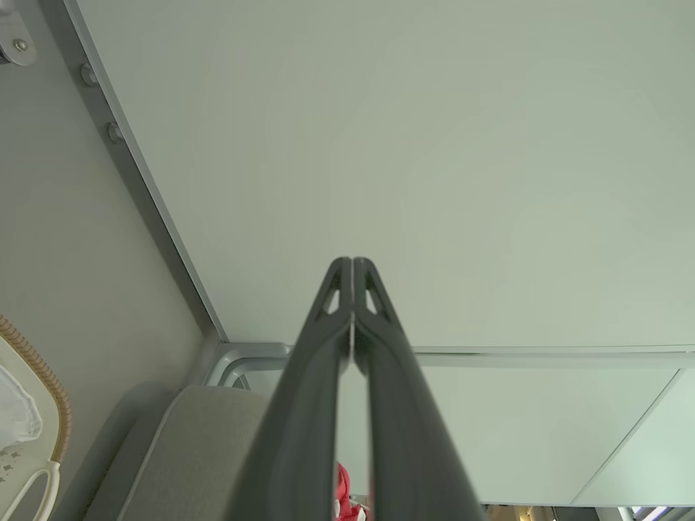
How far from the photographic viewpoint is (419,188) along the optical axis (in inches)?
23.26

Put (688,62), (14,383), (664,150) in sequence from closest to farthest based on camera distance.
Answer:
(14,383)
(688,62)
(664,150)

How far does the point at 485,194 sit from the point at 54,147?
685mm

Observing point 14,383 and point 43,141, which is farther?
point 43,141

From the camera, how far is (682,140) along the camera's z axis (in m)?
0.496

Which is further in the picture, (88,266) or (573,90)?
(88,266)

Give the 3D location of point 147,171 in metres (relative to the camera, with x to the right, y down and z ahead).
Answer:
(-0.354, -0.159, 0.609)

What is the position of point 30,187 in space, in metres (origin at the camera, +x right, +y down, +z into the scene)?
(-0.452, -0.105, 0.476)

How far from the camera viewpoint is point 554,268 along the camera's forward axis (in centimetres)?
66.6

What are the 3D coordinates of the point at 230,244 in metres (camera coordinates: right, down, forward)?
(-0.231, -0.033, 0.694)

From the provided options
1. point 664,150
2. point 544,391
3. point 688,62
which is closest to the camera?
point 688,62

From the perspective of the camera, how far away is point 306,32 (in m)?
0.460

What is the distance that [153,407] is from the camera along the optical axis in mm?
727

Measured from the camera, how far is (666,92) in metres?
0.461

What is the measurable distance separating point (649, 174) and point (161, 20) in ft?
2.480

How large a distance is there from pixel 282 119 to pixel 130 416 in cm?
62.1

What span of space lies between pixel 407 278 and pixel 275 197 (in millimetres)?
306

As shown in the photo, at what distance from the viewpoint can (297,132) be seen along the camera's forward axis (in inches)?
21.55

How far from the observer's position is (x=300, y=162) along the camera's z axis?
1.896ft

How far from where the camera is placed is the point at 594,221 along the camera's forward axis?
0.594 metres

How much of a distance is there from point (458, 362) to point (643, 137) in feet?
1.926

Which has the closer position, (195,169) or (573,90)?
(573,90)

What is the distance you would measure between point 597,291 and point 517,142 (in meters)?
0.368
